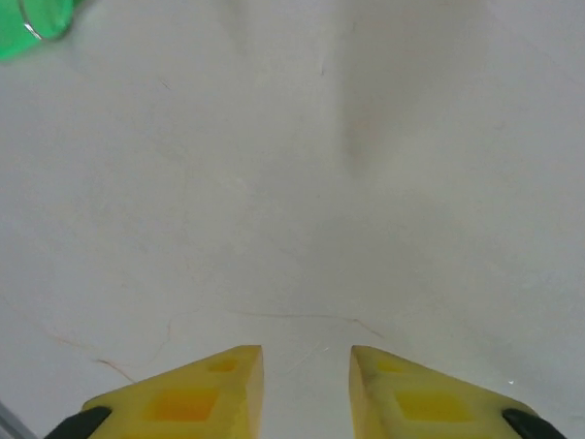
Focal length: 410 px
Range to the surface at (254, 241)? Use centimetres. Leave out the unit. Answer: 11.2
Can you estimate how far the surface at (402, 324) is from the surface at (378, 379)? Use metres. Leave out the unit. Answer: 0.031
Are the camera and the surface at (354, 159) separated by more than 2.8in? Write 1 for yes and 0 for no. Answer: 1
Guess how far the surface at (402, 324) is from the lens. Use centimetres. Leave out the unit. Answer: 10.2
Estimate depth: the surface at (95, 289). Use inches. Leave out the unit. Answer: 5.5
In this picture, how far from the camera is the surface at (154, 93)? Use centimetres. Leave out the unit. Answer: 11.2
